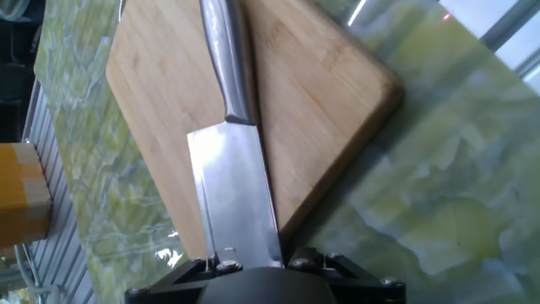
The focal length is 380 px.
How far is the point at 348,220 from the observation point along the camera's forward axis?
236mm

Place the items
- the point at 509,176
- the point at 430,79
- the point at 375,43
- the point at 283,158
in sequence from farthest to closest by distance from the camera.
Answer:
the point at 283,158 > the point at 375,43 > the point at 430,79 > the point at 509,176

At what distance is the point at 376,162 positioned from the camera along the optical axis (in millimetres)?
220

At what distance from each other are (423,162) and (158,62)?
0.278 meters

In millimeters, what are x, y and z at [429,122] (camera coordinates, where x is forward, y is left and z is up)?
(198, -81, 14)

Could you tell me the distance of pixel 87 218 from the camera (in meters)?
0.605

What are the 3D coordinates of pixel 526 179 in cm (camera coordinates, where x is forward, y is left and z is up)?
(16.6, -11.0, -1.3)

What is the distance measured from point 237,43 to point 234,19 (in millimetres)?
17

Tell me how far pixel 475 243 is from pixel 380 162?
63mm

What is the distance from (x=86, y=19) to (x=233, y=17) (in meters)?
0.430

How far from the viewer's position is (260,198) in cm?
26.2

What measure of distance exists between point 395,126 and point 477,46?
0.180 ft

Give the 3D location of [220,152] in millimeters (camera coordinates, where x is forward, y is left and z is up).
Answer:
(282, 38, -3)

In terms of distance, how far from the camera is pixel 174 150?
0.361m

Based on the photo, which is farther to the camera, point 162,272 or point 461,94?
point 162,272

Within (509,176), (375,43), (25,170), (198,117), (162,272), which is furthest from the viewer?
(25,170)

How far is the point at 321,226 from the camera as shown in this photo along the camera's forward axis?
252 mm

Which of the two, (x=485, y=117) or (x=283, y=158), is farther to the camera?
(x=283, y=158)

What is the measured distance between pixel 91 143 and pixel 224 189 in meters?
0.388

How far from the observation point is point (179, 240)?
0.391 meters

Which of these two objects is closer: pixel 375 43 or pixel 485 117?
pixel 485 117

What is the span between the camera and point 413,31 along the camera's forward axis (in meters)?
0.203

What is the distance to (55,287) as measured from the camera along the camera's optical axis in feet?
2.514
